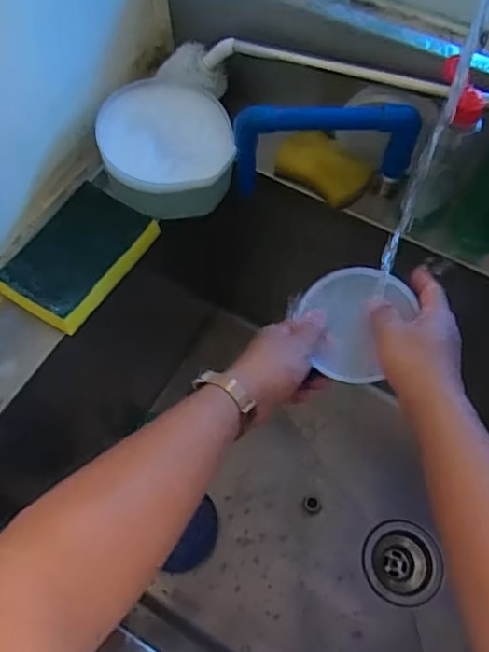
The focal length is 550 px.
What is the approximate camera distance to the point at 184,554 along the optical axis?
796 millimetres

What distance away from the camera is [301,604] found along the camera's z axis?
78.9 centimetres

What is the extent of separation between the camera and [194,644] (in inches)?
29.47

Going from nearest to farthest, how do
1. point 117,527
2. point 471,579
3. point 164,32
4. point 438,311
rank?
point 117,527 < point 471,579 < point 438,311 < point 164,32

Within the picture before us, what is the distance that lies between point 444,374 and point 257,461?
0.502 meters

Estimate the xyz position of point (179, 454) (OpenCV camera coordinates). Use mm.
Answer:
(-43, 85, 366)

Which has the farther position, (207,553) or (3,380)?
(207,553)

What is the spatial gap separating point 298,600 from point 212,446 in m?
0.512

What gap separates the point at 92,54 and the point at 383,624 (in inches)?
32.02

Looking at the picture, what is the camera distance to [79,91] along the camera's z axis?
60.1 centimetres

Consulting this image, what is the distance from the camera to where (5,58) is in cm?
50.2

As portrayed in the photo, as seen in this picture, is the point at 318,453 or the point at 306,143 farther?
the point at 318,453

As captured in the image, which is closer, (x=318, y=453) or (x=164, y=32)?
(x=164, y=32)

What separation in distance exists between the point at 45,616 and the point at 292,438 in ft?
2.196

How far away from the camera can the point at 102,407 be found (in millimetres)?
819

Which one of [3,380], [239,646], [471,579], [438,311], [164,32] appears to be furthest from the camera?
[239,646]

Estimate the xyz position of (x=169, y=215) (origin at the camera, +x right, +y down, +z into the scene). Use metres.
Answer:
(-0.085, -0.124, 0.621)

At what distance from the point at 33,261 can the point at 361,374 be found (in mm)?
338

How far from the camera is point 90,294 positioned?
53.8 centimetres

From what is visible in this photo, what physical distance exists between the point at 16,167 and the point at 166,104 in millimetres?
172

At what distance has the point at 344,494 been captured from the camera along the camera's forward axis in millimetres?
867

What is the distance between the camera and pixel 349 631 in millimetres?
772

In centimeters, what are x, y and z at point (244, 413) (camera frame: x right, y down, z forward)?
(0.0, 6.8, 43.1)
